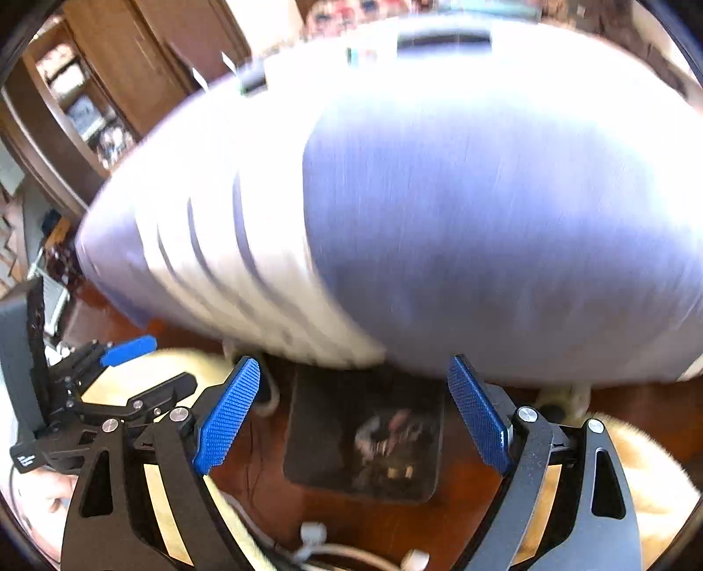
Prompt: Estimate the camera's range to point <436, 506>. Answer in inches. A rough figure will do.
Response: Around 15 in.

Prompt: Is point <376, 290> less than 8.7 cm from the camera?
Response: Nope.

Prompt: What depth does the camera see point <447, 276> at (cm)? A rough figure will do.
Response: 12 cm.

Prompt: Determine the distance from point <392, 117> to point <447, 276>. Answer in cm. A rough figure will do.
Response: ~8 cm

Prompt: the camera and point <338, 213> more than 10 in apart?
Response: Nope.

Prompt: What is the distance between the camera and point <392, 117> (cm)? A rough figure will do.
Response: That's 11 cm.

